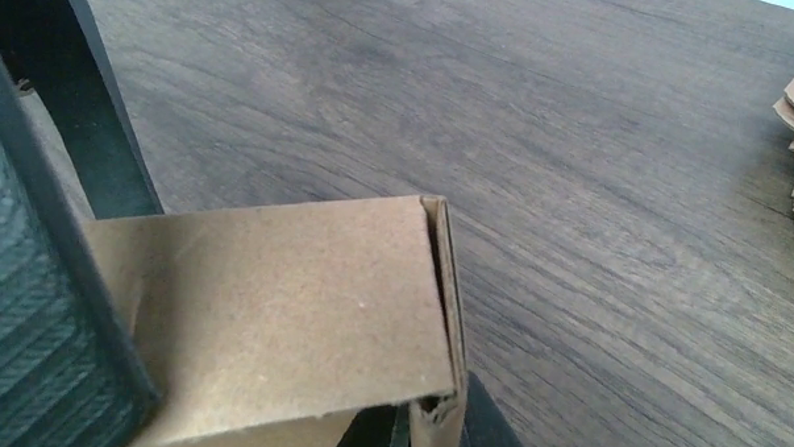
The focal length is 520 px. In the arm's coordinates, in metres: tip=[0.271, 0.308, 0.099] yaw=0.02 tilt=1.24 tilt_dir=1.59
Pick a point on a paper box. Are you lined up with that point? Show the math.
Paper box: pixel (282, 321)
Spot straight below the gripper: (427, 401)
Gap right in the picture ~ -0.017 m
Gap up in the picture ~ -0.011 m (measured in the arm's xy plane; from this camera angle, the point appears above the landing spot)
Picture right, in the arm's axes = (cos(yaw), sin(yaw)) = (cos(0.02), sin(0.02)) = (1.000, 0.020)
Picture up, in the arm's axes = (-sin(yaw), cos(yaw)) = (-0.020, 1.000)
Move = gap right * picture right + gap up * picture up = -0.017 * (1.000, 0.020) + (-0.011) * (-0.020, 1.000) = (-0.017, -0.011) m
Target = tip + move = (0.271, 0.308) + (-0.017, -0.011) = (0.254, 0.297) m
Length of the move = sqrt((-0.017)**2 + (-0.011)**2) = 0.02025 m
Lined up (within 0.02 m)? 0.02025 >= 0.02, so no
